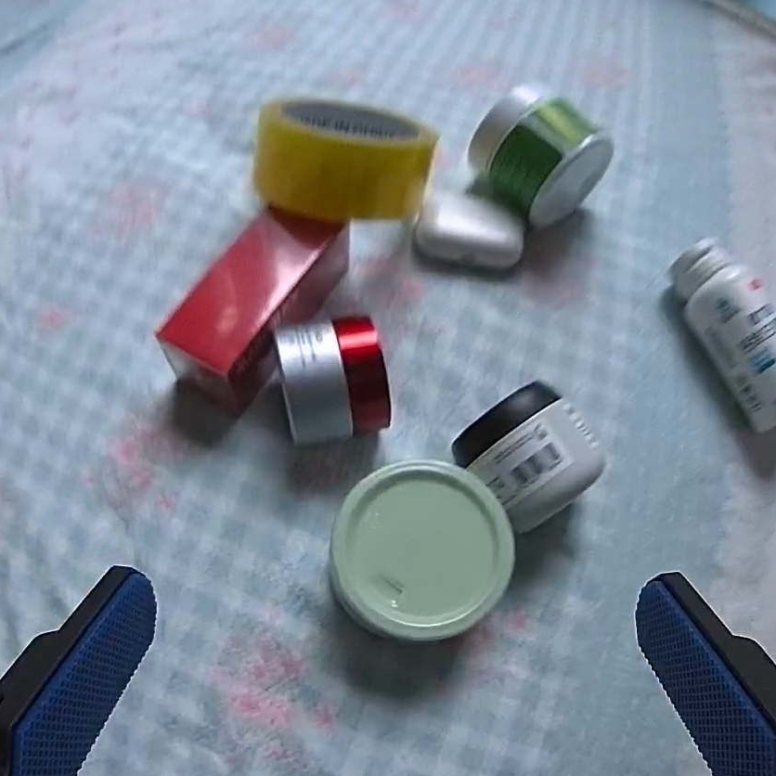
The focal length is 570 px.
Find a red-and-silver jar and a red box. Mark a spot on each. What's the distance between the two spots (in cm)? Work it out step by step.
Red-and-silver jar: pixel (331, 381), depth ≈ 21.8 cm
Red box: pixel (255, 304), depth ≈ 23.2 cm
Offset across the image ≈ 4.7 cm
Depth offset = 23.2 - 21.8 = 1.4 cm
Distance = √(offset across the image² + depth offset²) = √(4.7² + 1.4²) = 4.9 cm
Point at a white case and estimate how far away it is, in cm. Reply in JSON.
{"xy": [471, 237], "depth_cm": 28.5}
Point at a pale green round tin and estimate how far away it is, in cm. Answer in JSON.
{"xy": [422, 550], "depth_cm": 20.6}
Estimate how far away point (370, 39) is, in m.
0.369
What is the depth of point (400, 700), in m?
0.205
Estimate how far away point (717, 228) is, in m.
0.320
